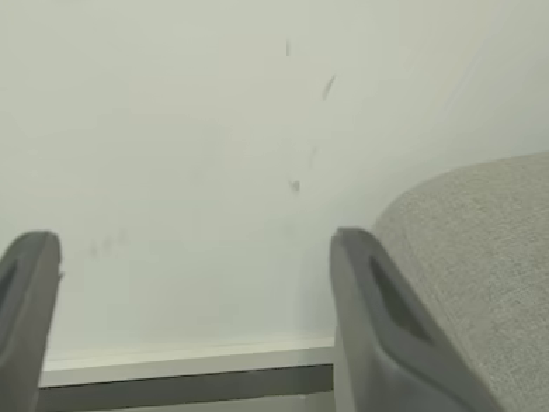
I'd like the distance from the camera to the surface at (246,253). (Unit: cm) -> around 63.7 centimetres
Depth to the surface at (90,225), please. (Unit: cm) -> around 61.2 centimetres
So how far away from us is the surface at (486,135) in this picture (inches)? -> around 23.5 inches
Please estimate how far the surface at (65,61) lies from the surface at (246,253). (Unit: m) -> around 0.237 metres
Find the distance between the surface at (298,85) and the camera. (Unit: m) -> around 0.562 metres
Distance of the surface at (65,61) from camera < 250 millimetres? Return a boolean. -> false
